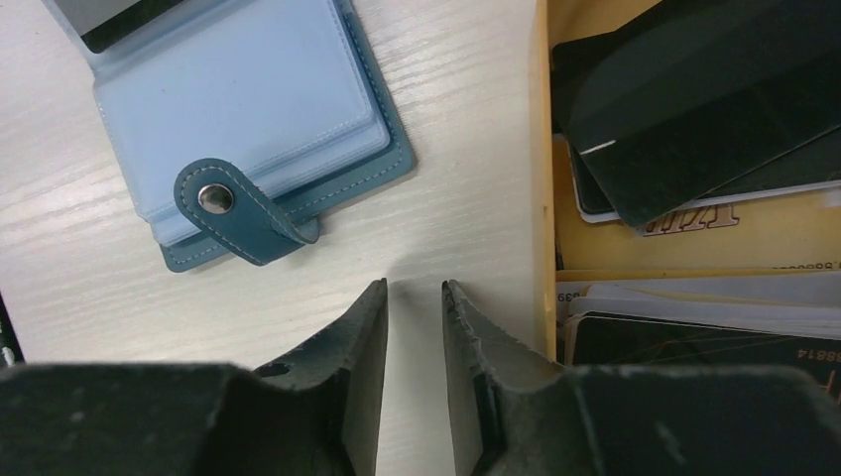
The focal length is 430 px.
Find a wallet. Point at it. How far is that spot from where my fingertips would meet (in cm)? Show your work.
Where the fingertips would meet: at (413, 288), depth: about 15.0 cm
Wallet: at (249, 113), depth: about 14.6 cm
Forward = object depth - fingertip depth = 14.6 - 15.0 = -0.4 cm
Right of the fingertips: about -5.6 cm
Down from the fingertips: about -6.0 cm
Distance = sqrt(forward^2 + right^2 + down^2) = sqrt((-0.4)^2 + (-5.6)^2 + (-6.0)^2) = 8.2 cm
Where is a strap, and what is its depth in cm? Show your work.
Pixel: (237, 217)
Opposite edges: (180, 174), (294, 249)
Size in the image = sqrt((294 - 180)^2 + (249 - 174)^2) = 136 px
True size: about 4.2 cm
Depth = focal length * true size / size in the image = 430 * 4.2 / 136 = 13.3 cm
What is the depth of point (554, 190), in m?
0.131
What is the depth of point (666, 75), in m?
0.116
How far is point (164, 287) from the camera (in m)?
0.172
